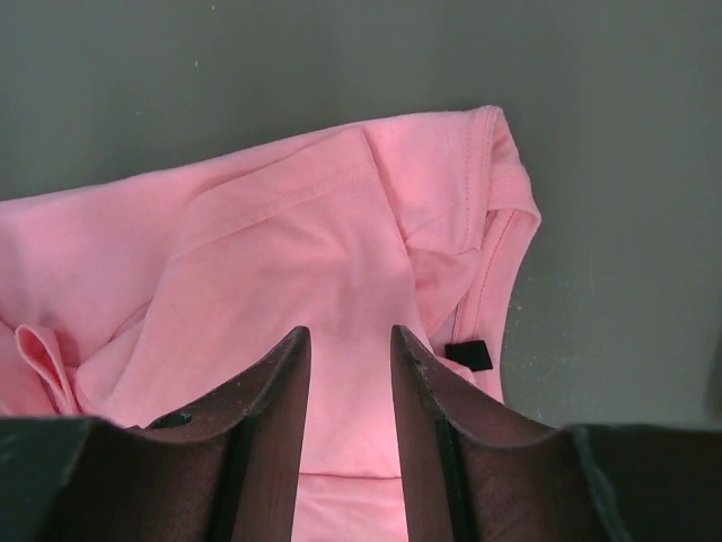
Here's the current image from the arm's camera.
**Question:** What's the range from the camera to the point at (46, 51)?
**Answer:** about 22.1cm

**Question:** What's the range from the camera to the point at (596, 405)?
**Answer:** about 20.8cm

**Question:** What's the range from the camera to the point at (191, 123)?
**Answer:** about 21.7cm

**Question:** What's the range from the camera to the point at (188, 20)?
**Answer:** about 21.3cm

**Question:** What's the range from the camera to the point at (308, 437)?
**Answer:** about 20.7cm

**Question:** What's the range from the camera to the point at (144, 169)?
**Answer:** about 22.1cm

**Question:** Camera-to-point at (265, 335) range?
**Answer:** about 21.0cm

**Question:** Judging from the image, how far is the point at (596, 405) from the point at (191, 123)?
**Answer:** about 23.9cm

